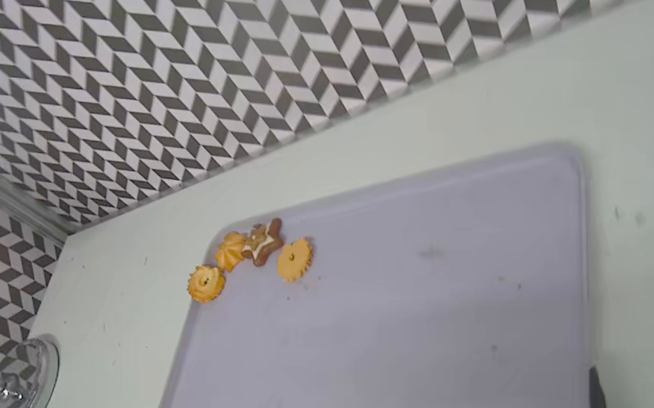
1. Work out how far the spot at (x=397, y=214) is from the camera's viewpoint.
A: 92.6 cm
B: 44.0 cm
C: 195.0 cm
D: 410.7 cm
B: 44.0 cm
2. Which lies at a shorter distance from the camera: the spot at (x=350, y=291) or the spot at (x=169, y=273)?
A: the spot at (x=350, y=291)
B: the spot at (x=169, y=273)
A: the spot at (x=350, y=291)
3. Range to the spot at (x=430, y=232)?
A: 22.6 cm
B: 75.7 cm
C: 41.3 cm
C: 41.3 cm
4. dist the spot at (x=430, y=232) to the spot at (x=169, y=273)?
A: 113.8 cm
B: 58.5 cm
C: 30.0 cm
C: 30.0 cm
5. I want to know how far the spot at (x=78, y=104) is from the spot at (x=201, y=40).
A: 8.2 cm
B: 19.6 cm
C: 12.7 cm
B: 19.6 cm
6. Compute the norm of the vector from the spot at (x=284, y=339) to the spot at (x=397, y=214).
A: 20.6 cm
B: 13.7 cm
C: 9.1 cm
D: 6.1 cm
B: 13.7 cm
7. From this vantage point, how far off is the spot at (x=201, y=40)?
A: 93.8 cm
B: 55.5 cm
B: 55.5 cm
